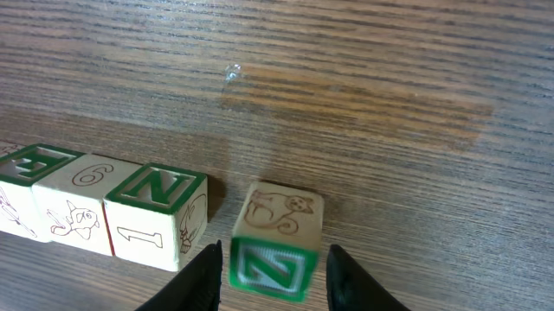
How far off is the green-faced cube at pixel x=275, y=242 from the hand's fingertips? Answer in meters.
0.006 m

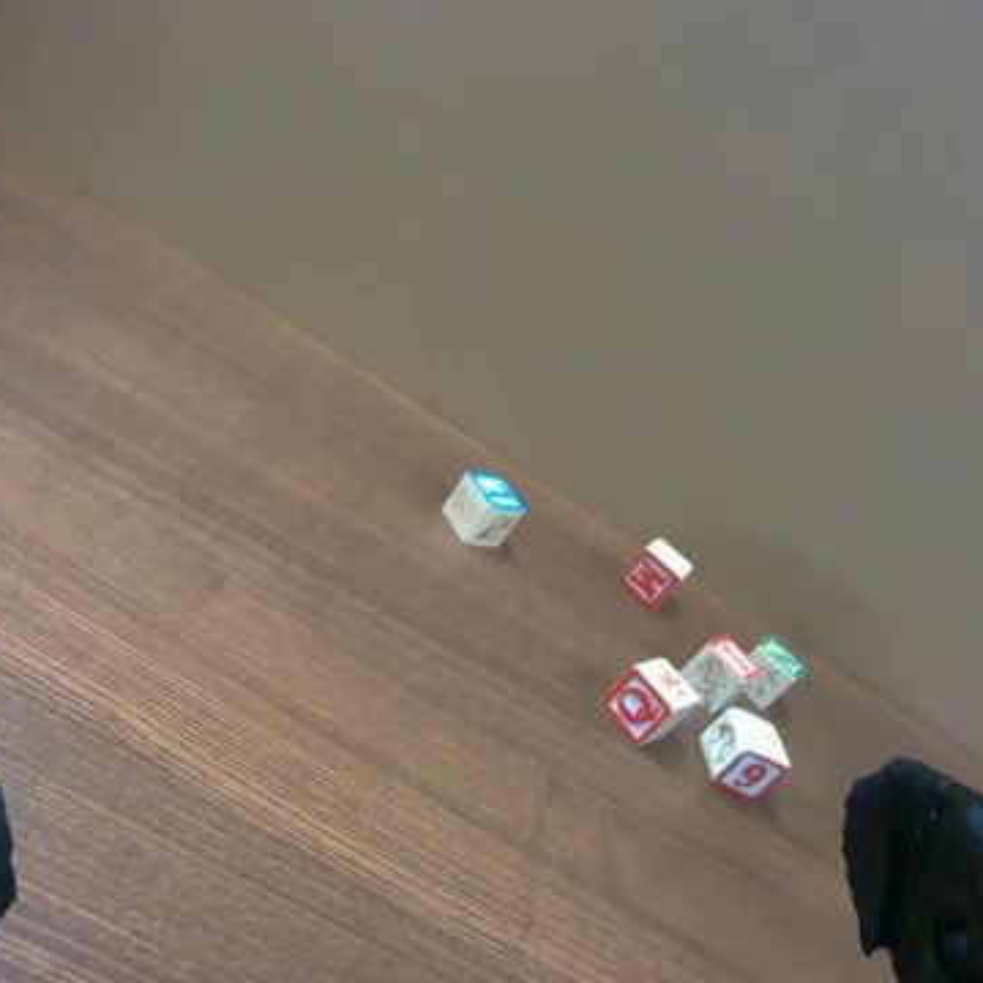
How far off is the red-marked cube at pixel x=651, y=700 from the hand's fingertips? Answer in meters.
0.364 m

